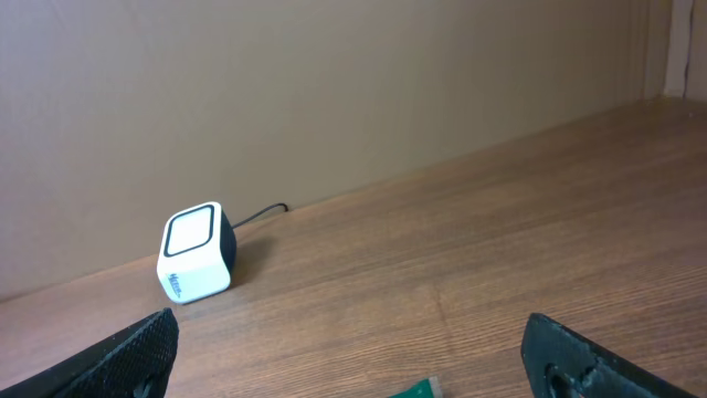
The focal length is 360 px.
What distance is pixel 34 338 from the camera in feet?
1.732

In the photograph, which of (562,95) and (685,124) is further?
(562,95)

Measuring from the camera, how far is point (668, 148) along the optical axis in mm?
444

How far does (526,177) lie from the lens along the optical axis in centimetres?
49.0

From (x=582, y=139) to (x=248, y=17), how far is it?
524 millimetres

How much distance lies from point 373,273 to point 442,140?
29.4 cm

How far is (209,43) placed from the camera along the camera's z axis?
1.710 ft

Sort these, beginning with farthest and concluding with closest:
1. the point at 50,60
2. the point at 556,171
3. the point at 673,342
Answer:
the point at 50,60 > the point at 556,171 > the point at 673,342

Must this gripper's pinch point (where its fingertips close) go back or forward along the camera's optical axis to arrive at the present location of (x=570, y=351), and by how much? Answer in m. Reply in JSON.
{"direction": "back", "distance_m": 0.020}

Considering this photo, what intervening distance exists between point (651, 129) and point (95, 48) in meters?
0.802

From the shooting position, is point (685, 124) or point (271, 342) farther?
point (685, 124)

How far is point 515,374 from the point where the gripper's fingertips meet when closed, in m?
0.222

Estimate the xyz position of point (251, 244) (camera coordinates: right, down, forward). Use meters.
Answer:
(-0.159, 0.076, 0.575)

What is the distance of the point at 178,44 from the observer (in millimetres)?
520

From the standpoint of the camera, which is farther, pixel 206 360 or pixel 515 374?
pixel 206 360

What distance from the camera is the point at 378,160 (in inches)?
24.16

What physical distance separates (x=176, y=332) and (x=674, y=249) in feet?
1.291

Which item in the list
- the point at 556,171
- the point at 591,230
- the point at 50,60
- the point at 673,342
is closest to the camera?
the point at 673,342

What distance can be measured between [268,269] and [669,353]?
414mm

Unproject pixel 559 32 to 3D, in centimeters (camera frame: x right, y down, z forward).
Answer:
(31.7, -25.0, 53.8)

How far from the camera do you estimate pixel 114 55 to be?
522mm

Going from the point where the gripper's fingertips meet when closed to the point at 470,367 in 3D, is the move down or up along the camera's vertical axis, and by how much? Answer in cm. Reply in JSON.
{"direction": "down", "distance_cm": 9.5}

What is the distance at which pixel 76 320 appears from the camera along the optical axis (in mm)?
539

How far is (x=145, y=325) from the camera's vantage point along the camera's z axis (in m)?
0.081

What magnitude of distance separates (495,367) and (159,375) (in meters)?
0.252

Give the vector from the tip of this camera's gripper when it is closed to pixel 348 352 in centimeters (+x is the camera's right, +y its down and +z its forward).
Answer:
(-0.1, 10.5, 22.9)

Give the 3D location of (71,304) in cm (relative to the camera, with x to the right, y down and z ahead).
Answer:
(-46.4, 17.8, 59.0)
